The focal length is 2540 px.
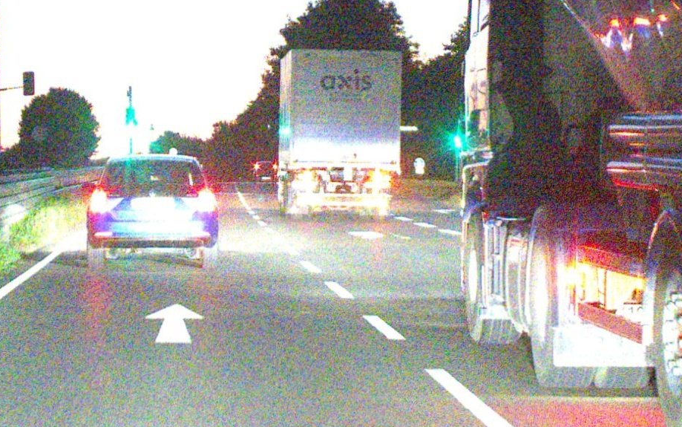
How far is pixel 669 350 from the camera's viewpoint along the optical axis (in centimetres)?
1475

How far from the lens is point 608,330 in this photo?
14.7 m

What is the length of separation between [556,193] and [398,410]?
4245 mm

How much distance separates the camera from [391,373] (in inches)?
652

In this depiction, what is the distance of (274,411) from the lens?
14298 millimetres

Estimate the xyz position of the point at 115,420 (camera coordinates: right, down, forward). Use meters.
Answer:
(-1.21, 1.11, 13.65)

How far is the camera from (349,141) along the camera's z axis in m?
57.9

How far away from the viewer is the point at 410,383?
15.9 meters

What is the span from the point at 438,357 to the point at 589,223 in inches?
121

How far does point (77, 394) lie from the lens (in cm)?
1503

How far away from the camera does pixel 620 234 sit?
49.0 feet

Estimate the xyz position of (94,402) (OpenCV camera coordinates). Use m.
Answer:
(-1.41, 1.08, 14.56)

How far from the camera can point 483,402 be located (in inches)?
585

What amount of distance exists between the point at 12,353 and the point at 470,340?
3.65 metres

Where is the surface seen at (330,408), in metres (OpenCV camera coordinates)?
(-0.06, 1.08, 14.31)

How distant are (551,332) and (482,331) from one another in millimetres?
3384
